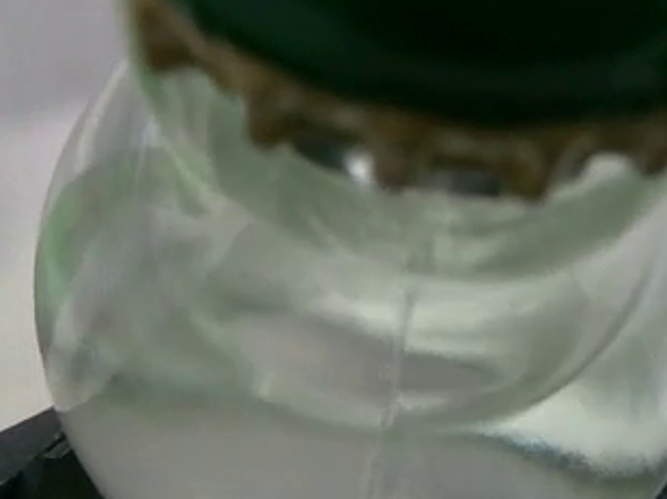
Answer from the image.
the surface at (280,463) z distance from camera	0.07 metres
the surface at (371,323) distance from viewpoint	0.07 metres
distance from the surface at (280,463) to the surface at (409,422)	0.01 metres
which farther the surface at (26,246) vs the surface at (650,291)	The surface at (26,246)
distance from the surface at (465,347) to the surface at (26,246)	0.22 metres
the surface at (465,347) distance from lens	0.07 metres
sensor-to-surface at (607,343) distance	0.07 metres
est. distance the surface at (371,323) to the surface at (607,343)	0.02 metres
